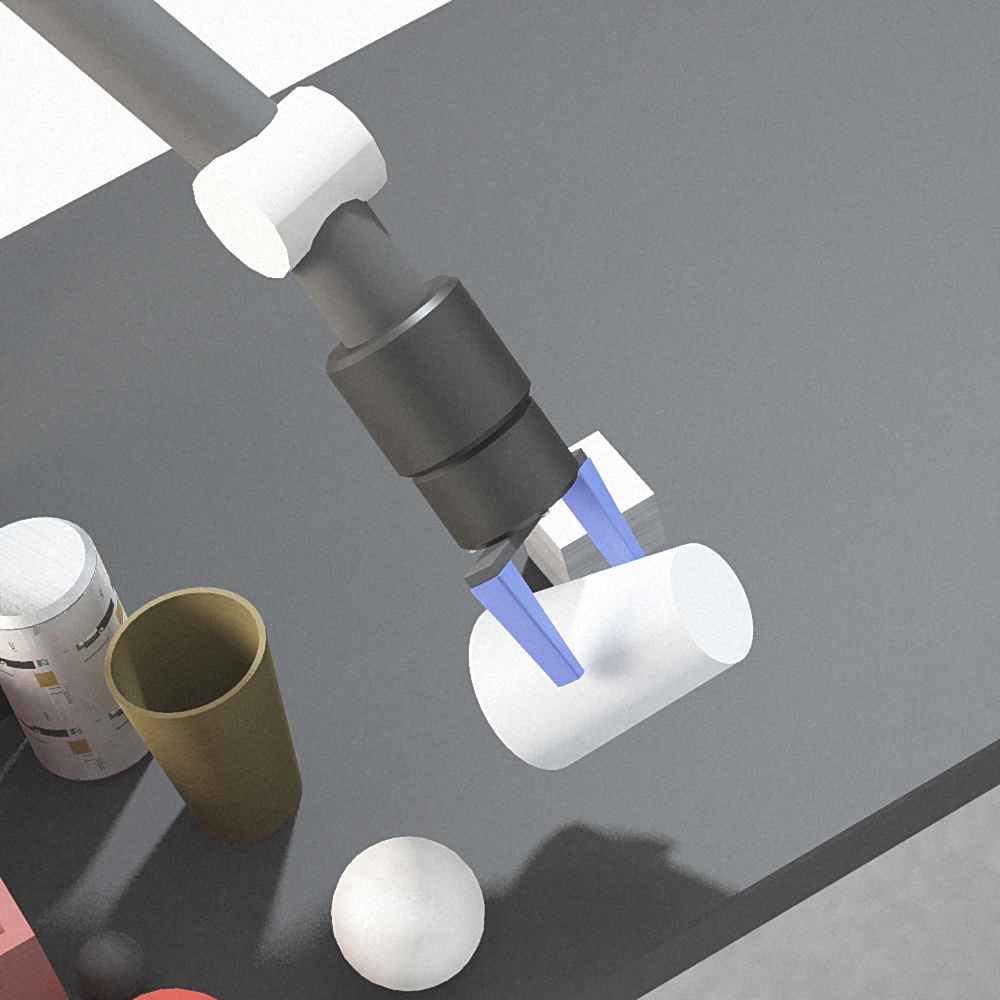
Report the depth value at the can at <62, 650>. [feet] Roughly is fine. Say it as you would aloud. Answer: five feet
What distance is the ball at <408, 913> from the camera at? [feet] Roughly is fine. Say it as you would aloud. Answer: five feet
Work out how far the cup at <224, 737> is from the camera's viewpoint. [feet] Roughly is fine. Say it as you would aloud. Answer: five feet
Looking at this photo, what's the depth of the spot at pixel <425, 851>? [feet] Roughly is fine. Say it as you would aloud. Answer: five feet
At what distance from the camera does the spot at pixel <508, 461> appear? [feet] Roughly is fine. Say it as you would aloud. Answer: five feet
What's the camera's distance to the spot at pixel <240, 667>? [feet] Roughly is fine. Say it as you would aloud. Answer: six feet
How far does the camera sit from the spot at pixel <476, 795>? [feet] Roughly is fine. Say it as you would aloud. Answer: six feet
